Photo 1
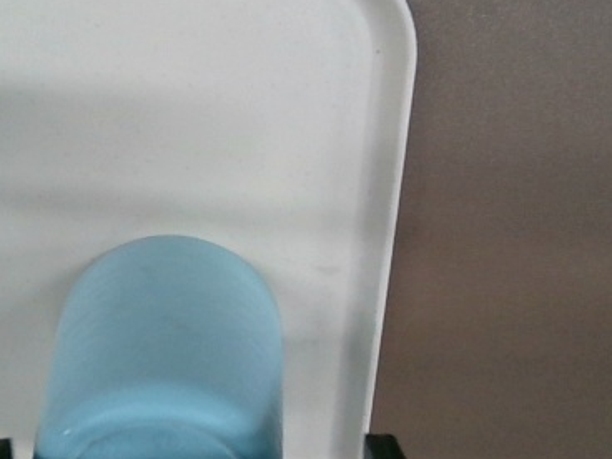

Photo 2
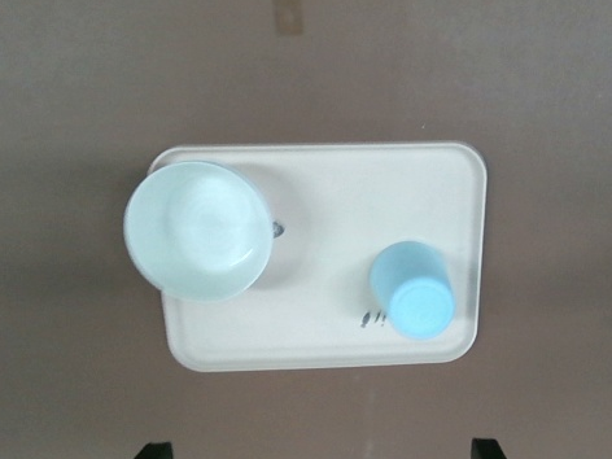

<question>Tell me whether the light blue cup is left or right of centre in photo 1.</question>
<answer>Left</answer>
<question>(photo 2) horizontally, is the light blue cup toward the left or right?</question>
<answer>Right</answer>
